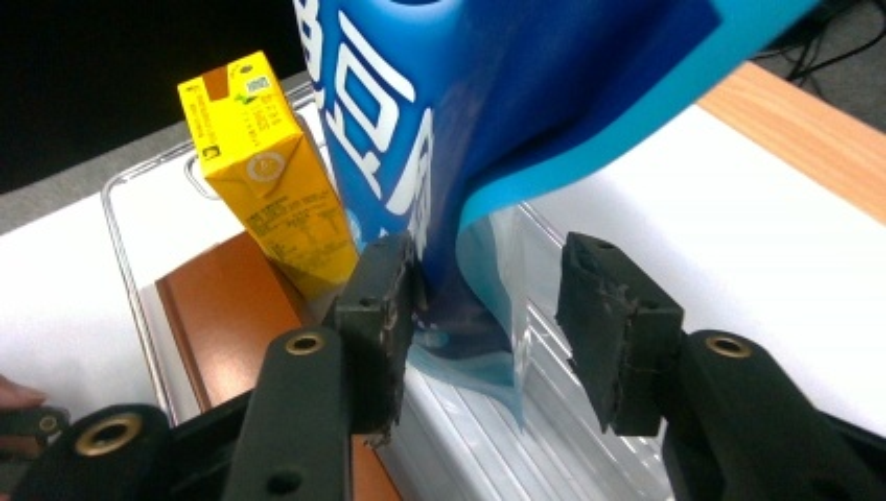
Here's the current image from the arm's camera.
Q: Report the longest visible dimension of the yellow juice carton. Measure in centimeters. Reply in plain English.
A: Roughly 11.9 centimetres.
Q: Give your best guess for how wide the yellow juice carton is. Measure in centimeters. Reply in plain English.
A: I'd put it at 4.0 centimetres.
